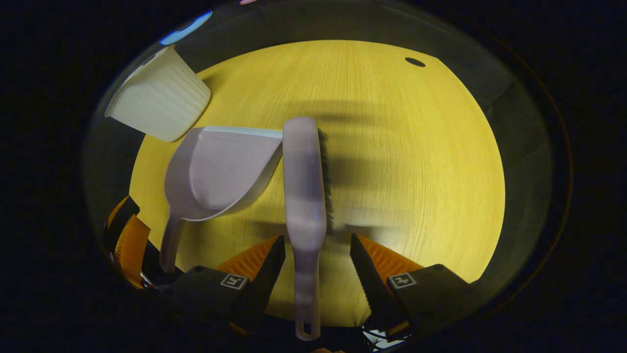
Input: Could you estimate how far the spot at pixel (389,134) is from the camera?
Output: 0.165 metres.
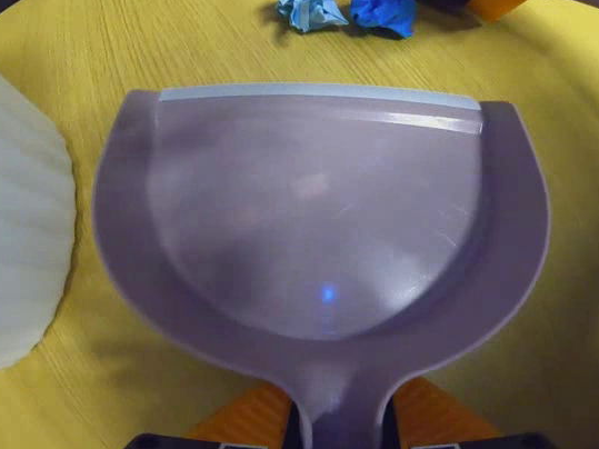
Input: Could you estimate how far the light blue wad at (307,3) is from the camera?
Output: 0.167 metres.
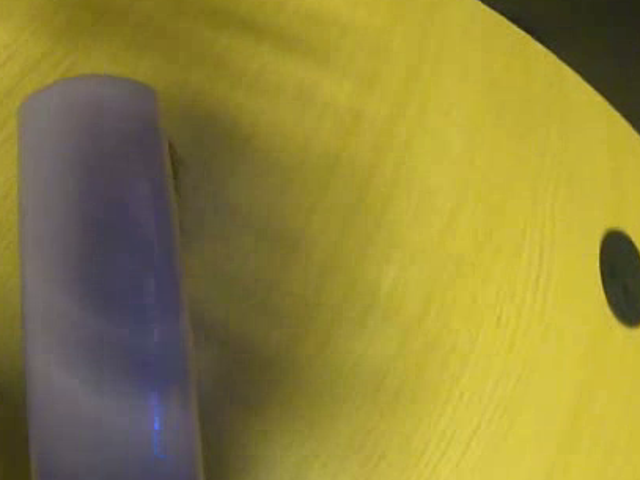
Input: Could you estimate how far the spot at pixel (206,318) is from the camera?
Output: 0.147 metres.
